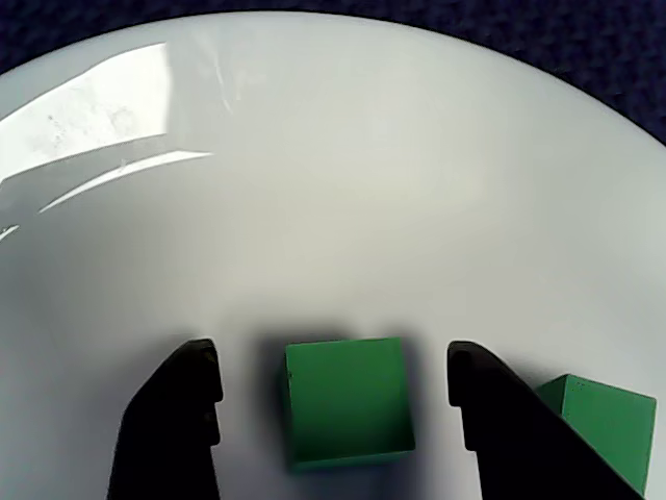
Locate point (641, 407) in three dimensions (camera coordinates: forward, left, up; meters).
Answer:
(0.105, -0.057, -0.034)

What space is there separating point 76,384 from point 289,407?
4.6 cm

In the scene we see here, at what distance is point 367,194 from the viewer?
0.13 metres

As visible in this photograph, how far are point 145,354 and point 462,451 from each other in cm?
7.0

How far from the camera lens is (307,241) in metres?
0.12

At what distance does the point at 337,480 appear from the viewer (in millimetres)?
107

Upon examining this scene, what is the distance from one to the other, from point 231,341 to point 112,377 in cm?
2.7

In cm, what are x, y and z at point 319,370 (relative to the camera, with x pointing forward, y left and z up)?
(10.2, 1.0, -2.3)

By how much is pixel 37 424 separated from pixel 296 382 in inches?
2.28

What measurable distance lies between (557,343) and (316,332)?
0.184 feet

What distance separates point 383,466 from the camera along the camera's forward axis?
0.11 m

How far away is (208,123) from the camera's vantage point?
118 mm

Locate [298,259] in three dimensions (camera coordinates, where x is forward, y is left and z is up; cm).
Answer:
(12.2, 1.6, -0.3)

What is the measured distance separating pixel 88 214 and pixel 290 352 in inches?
2.11

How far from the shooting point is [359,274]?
12.4cm

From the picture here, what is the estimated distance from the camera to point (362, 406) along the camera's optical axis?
0.10 meters

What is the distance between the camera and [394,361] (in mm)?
105

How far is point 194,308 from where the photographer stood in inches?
4.48
